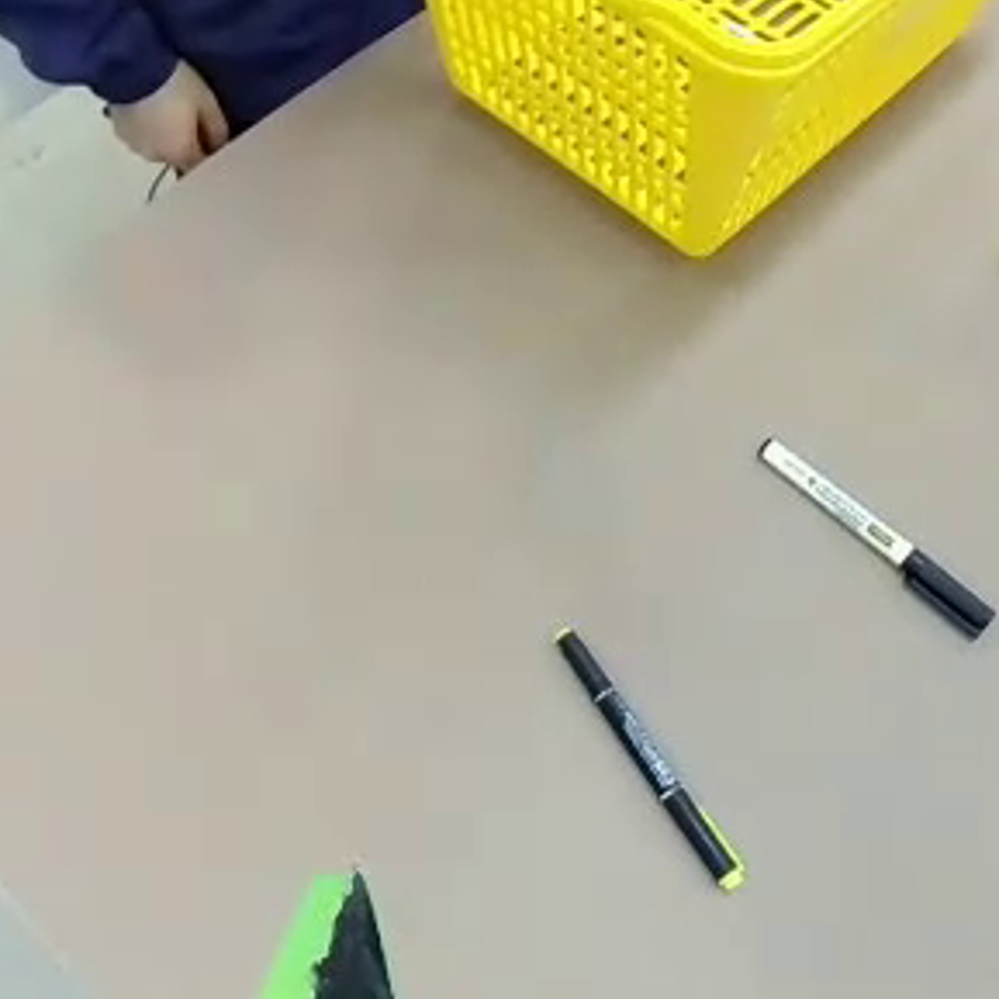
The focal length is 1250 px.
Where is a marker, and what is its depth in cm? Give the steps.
Location: (966, 610)
Edge pixels: (765, 443), (985, 627)
Size in the image = √((985 - 765)² + (627 - 443)²) = 287 px
True size ≈ 13.7 cm
Distance from the camera = focal length · true size / size in the image = 1250 · 13.7 / 287 = 59.7 cm
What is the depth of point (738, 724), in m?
0.543
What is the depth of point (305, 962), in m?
0.118
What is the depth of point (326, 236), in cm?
63.8
